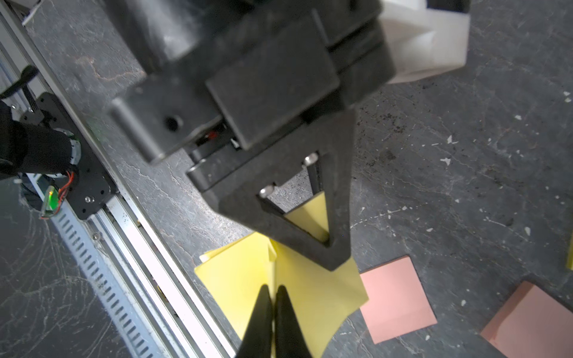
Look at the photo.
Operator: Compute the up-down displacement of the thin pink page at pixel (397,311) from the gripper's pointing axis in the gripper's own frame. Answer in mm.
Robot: Down by 154 mm
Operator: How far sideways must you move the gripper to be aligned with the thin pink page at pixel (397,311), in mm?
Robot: Right by 146 mm
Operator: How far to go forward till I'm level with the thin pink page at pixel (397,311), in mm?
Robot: 90 mm
